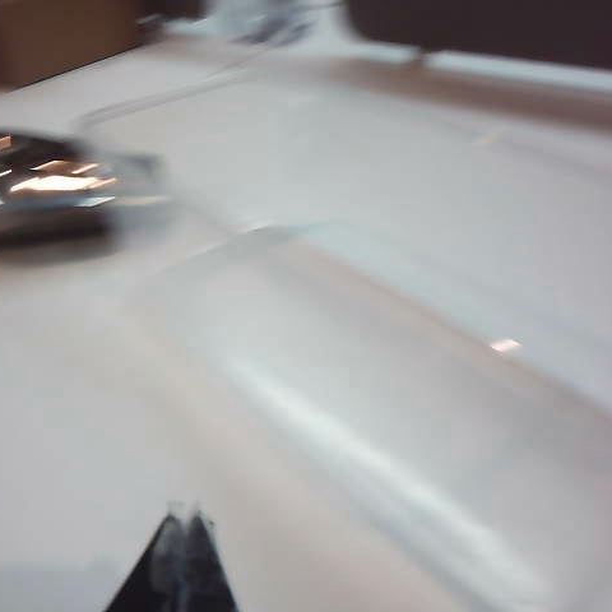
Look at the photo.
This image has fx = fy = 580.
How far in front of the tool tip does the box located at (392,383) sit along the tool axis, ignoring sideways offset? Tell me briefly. 159 mm along the approach axis.
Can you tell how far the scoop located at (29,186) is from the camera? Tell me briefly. The depth is 388 mm.
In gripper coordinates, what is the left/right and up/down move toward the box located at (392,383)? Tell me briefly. It's 87 mm right and 66 mm down.
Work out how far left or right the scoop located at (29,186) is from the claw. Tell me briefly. It's 125 mm left.
